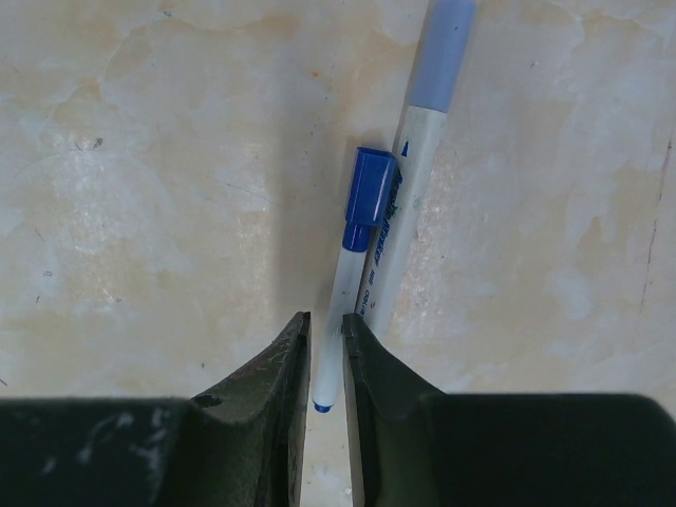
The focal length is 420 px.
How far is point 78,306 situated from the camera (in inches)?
6.15

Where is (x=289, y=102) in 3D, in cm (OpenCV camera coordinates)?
(-1.5, -4.9, 13.2)

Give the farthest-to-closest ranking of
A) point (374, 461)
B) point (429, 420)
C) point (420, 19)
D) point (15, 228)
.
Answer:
point (15, 228)
point (420, 19)
point (374, 461)
point (429, 420)

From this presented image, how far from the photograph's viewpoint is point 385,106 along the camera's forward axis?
0.133 metres

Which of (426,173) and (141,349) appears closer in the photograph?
(426,173)

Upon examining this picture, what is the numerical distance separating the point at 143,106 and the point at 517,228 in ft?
0.440

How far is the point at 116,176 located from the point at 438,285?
121mm

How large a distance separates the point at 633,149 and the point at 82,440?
171mm

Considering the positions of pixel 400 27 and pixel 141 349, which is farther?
pixel 141 349

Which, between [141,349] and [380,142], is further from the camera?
[141,349]

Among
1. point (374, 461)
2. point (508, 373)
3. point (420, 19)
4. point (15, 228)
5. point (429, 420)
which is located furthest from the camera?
point (508, 373)

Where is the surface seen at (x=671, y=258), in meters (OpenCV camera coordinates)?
(0.127, 0.000, 0.156)

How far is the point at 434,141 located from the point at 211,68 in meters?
0.073

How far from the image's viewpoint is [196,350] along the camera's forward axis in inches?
6.49

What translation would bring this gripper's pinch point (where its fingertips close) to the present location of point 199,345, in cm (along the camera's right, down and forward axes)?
(-5.2, 1.5, 1.5)

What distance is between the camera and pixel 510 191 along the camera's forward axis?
14.5cm

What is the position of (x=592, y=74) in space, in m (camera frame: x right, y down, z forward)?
(0.082, -0.059, 0.131)

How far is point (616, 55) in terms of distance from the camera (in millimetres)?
129

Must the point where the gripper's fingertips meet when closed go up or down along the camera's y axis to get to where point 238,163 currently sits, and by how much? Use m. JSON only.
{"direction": "up", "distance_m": 0.052}

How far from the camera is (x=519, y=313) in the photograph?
0.163 metres

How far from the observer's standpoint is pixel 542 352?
0.558ft

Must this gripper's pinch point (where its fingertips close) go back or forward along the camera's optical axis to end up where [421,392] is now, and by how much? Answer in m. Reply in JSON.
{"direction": "back", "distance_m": 0.077}

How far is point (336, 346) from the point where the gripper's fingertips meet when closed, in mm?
16

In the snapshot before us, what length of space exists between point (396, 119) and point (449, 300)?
71 mm

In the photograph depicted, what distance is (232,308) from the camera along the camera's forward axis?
0.158 m

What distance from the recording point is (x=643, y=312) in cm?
16.4

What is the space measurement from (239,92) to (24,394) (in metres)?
0.153
